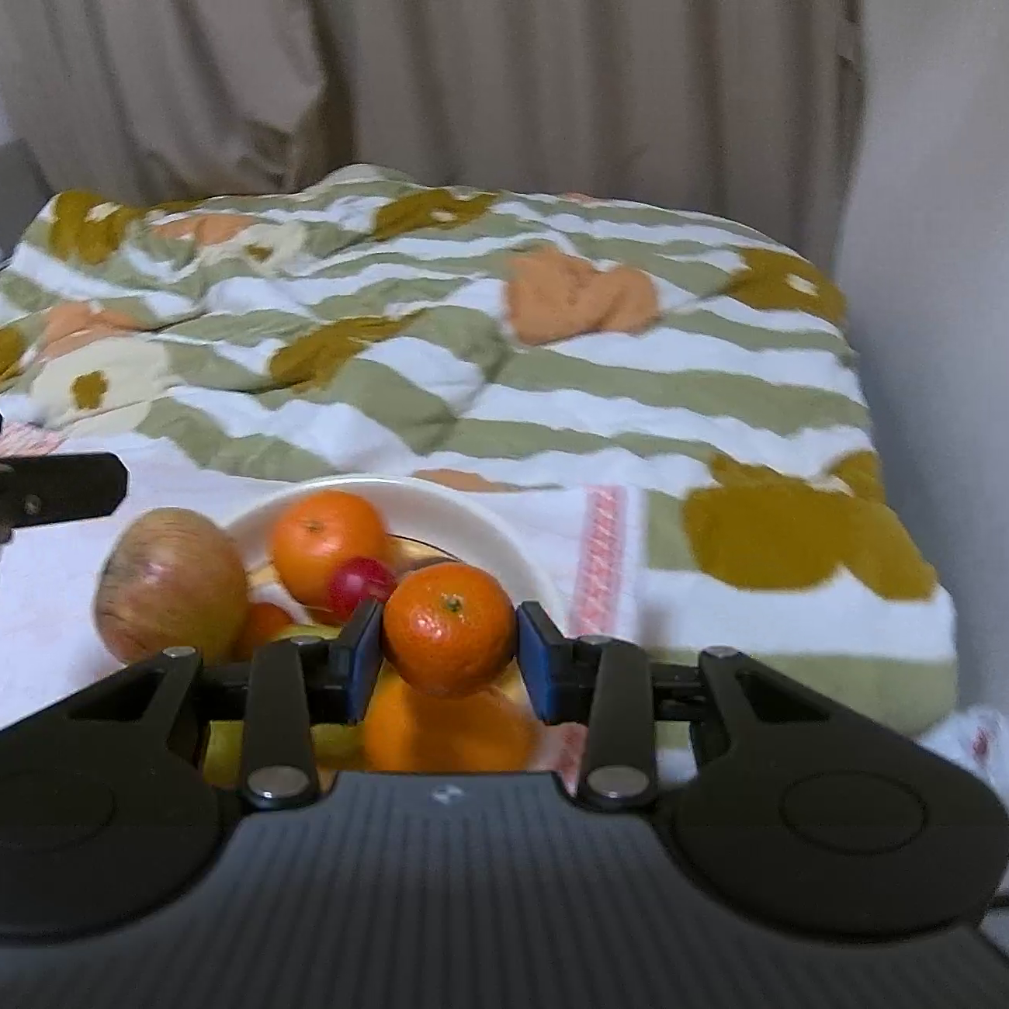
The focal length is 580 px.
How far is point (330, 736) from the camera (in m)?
0.199
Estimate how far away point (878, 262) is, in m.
0.746
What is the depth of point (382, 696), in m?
0.196
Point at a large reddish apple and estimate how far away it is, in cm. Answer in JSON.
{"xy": [171, 583], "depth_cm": 19.9}
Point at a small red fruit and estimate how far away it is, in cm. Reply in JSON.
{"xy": [358, 583], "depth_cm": 22.4}
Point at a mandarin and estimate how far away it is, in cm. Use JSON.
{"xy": [449, 630], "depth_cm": 12.8}
